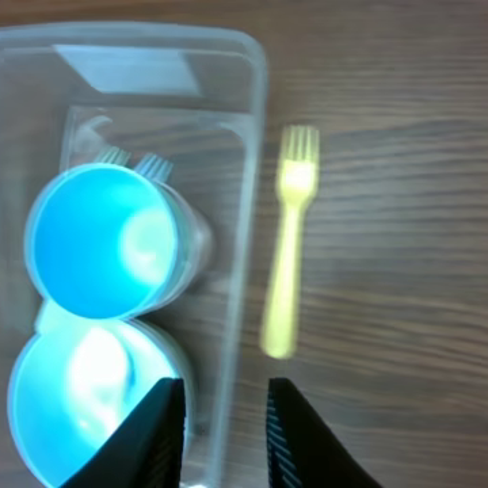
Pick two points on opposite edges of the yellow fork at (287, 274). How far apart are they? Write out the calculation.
True size ≈ 16.5 cm
Endpoints: (279, 358), (303, 126)
Apparent size = √((303 − 279)² + (358 − 126)²) = 233 px
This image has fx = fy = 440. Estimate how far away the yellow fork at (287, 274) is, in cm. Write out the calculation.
Depth = focal length × true size ÷ apparent size = 440 × 16.5 ÷ 233 = 31.2 cm
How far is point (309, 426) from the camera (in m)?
0.07
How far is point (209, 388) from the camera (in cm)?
32.1
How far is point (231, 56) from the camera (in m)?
0.24
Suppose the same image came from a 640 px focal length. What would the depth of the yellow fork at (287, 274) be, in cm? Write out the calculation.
Depth = focal length × true size ÷ apparent size = 640 × 16.5 ÷ 233 = 45.3 cm
